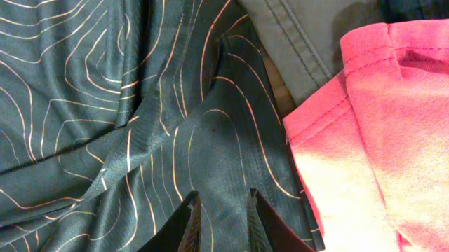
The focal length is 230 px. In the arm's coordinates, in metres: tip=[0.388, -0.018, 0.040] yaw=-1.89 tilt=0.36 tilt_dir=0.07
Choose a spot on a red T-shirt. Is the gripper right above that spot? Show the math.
Red T-shirt: at (379, 140)
Spot straight below the gripper: (232, 174)
Offset right in the picture ≈ 0.076 m
Offset up in the picture ≈ 0.025 m
Picture right, in the arm's axes = (cos(yaw), sin(yaw)) = (cos(-1.89), sin(-1.89)) = (-0.314, -0.949)
Picture up, in the arm's axes = (-sin(yaw), cos(yaw)) = (0.949, -0.314)
Move = offset right * picture right + offset up * picture up = 0.076 * (-0.314, -0.949) + 0.025 * (0.949, -0.314) = (0.000, -0.080) m
Goal = tip + move = (0.388, -0.018) + (0.000, -0.080) = (0.388, -0.098) m
Length of the move = sqrt(0.000^2 + (-0.080)^2) = 0.080 m
Lined up (within 0.02 m)? 0.080 >= 0.02, so no
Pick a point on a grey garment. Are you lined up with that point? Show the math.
Grey garment: at (295, 35)
Spot straight below the gripper: (232, 174)
Offset right in the picture ≈ 0.034 m
Offset up in the picture ≈ 0.081 m
Picture right, in the arm's axes = (cos(yaw), sin(yaw)) = (cos(-1.89), sin(-1.89)) = (-0.314, -0.949)
Picture up, in the arm's axes = (-sin(yaw), cos(yaw)) = (0.949, -0.314)
Move = offset right * picture right + offset up * picture up = 0.034 * (-0.314, -0.949) + 0.081 * (0.949, -0.314) = (0.066, -0.058) m
Goal = tip + move = (0.388, -0.018) + (0.066, -0.058) = (0.454, -0.076) m
Length of the move = sqrt(0.066^2 + (-0.058)^2) = 0.088 m
Lined up (within 0.02 m)? 0.088 >= 0.02, so no
